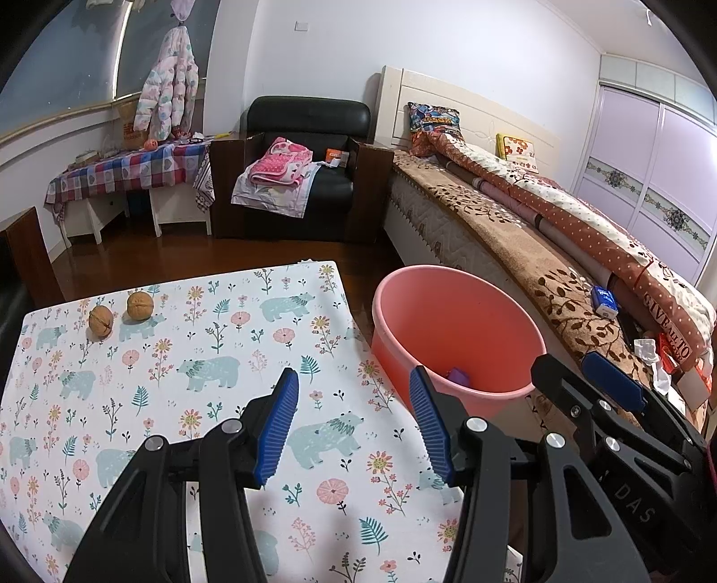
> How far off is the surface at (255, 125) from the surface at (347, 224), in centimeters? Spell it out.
Ninety-three centimetres
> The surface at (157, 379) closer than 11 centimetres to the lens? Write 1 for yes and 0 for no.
0
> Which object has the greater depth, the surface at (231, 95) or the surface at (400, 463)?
The surface at (231, 95)
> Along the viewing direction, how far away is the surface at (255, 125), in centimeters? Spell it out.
One hundred forty-one centimetres
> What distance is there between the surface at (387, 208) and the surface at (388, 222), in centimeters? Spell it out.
Eight centimetres
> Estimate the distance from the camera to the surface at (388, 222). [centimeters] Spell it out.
One hundred forty centimetres
